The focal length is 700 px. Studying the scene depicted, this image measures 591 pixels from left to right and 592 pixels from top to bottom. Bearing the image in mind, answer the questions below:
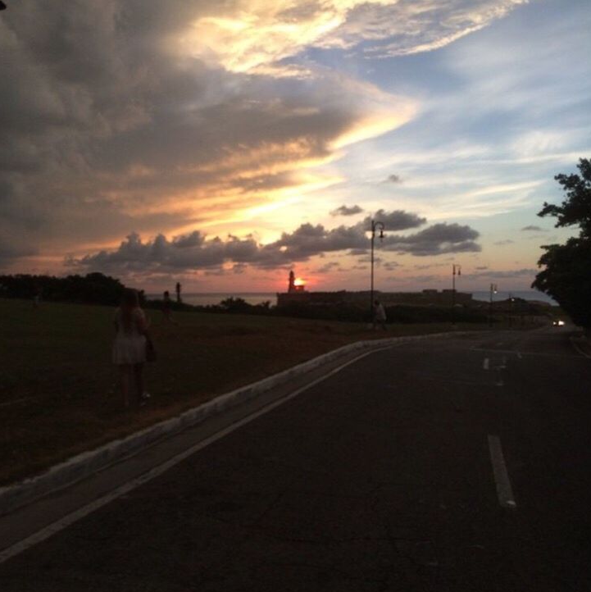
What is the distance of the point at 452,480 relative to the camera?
23.1 feet

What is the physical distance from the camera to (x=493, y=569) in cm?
473

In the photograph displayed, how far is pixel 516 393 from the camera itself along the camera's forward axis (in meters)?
14.1

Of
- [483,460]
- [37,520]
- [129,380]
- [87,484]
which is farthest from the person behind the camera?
[129,380]

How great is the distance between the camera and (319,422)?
1018cm

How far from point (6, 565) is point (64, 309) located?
124 ft

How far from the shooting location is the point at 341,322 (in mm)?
54093

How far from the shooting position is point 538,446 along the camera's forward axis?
8.88 metres

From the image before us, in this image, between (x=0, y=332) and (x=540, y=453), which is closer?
(x=540, y=453)

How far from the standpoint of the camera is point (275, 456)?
7996mm

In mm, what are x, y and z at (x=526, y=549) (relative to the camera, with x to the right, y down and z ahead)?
(1686, 1851, 5126)

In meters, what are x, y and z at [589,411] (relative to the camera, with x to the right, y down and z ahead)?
(5.07, 1.99, 12.11)

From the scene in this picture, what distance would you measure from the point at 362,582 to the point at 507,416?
731cm

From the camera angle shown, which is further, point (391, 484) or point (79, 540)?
point (391, 484)

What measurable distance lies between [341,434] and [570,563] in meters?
4.59

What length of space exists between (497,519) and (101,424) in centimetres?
544

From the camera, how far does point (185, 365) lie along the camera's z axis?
17.2 meters

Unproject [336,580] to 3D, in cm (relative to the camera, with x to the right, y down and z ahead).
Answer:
(26, 183, 451)

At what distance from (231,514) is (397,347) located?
74.7 feet

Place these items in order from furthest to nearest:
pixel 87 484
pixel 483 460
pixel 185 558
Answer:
pixel 483 460 → pixel 87 484 → pixel 185 558

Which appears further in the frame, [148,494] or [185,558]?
[148,494]

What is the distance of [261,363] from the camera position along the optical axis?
18203mm

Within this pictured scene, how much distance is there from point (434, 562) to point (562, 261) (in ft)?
155
